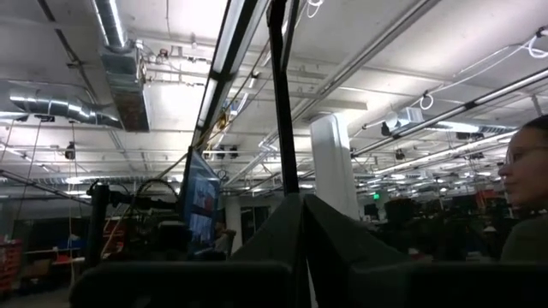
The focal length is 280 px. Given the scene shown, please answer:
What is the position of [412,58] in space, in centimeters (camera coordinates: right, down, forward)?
(135.6, -97.5, 274.4)

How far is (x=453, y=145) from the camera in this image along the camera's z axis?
4.81m

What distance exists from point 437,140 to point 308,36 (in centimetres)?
344.9

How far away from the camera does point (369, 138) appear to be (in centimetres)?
449.6

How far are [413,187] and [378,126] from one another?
1685mm

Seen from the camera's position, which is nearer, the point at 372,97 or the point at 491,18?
the point at 491,18

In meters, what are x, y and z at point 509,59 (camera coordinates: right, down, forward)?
(2.380, -0.987, 2.792)

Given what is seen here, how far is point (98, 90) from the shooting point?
9.407ft

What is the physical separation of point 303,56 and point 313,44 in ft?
0.56

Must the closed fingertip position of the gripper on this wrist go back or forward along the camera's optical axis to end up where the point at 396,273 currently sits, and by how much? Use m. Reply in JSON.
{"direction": "back", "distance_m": 0.071}

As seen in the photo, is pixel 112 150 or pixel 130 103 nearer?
pixel 130 103

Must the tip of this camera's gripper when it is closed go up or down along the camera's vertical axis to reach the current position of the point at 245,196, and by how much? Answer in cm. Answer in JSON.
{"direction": "down", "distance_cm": 69.3}

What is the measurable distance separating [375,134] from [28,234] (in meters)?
5.46

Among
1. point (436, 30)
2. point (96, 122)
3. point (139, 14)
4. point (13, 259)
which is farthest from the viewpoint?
point (13, 259)

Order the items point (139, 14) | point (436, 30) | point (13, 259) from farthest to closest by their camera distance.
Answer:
point (13, 259)
point (436, 30)
point (139, 14)

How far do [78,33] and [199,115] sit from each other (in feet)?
3.63

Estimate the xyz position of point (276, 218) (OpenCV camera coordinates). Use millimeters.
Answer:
(0, 18, 81)

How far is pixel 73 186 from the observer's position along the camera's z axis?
453.8 centimetres

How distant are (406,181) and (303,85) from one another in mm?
3210

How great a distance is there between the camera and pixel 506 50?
2.65 m

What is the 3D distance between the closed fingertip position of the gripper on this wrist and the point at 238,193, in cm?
488.9

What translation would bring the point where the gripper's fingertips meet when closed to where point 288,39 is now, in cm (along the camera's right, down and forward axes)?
(2.2, -34.0, 65.1)

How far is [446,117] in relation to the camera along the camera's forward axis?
3.54 meters

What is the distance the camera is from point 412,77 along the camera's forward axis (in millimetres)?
3057

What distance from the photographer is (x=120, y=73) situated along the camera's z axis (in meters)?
2.17

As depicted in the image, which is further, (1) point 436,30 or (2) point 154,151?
(2) point 154,151

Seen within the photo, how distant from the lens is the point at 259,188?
5054 mm
